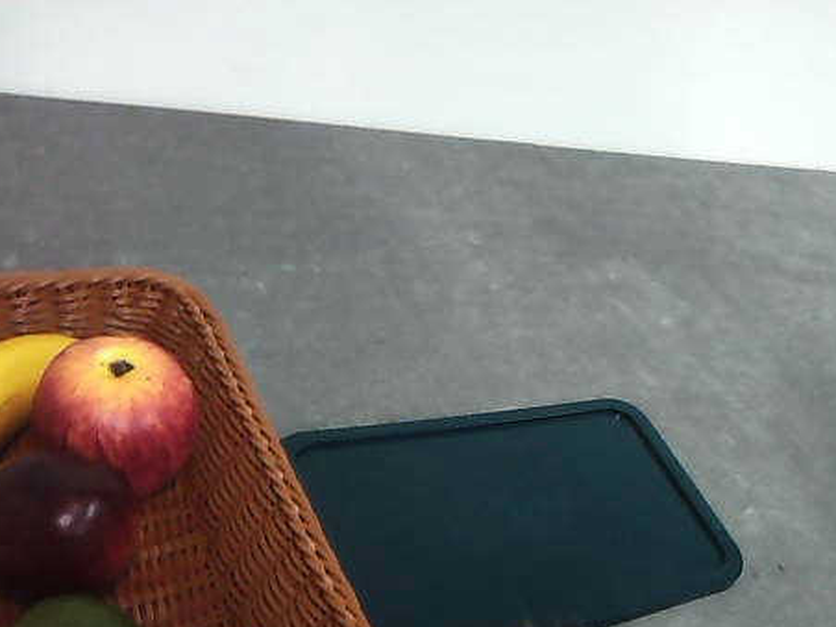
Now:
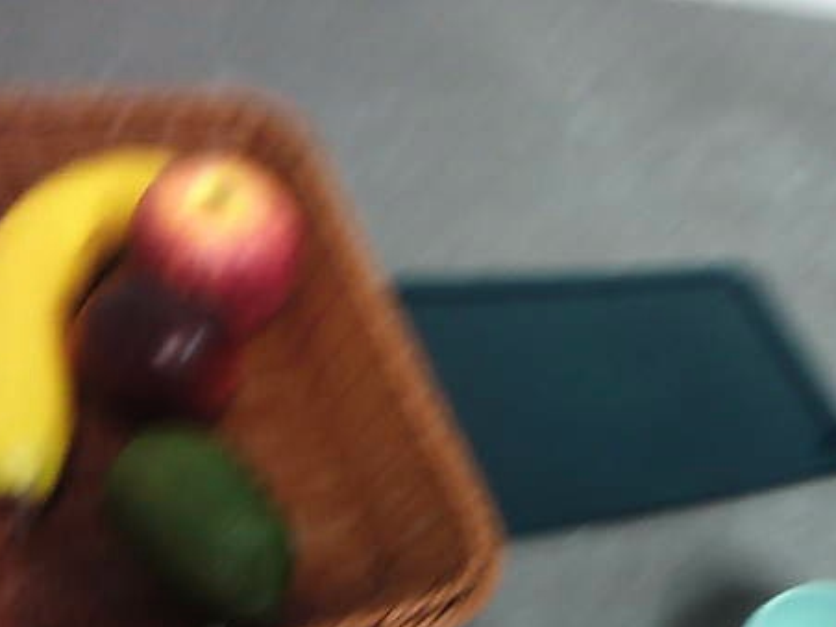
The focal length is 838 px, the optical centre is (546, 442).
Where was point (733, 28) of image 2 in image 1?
[612, 178]
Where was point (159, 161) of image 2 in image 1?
[63, 334]
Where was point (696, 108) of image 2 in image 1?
[580, 252]
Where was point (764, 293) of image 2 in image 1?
[648, 419]
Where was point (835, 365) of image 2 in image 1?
[716, 483]
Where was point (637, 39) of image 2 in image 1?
[523, 192]
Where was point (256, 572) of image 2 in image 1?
out of view
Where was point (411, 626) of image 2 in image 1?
out of view
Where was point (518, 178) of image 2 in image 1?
[415, 325]
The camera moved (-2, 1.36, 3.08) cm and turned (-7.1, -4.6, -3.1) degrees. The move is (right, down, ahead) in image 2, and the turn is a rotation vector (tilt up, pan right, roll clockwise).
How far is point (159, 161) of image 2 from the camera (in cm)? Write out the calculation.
Match in image 1: (63, 334)
Lens distortion: small
Corrected for the turn = (63, 334) rotated by (7.1, 4.6, 3.1) degrees = (147, 209)
Disparity in y = 209 - 161 = 48 px
Pixels from centre = 209 - 442 = -233 px
Depth = (focal length × move down - pixels from centre × move ahead) / disparity = (838 × 1.36 - (-233) × 3.08) / 48 = (1139.68 - (-717.64)) / 48 = 1857.32 / 48 = 38.7 cm
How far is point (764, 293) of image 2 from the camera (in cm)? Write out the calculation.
Match in image 1: (648, 419)
Lens distortion: small
Corrected for the turn = (648, 419) rotated by (7.1, 4.6, 3.1) degrees = (723, 321)
Disparity in x = 723 - 764 = -41 px
Pixels from centre = 723 - 546 = 177 px
Depth = (focal length × move right - pixels from centre × move ahead) / disparity = (838 × (-2) - 177 × 3.08) / (-41) = (-1676 - 545.16) / (-41) = -2221.16 / (-41) = 54.2 cm
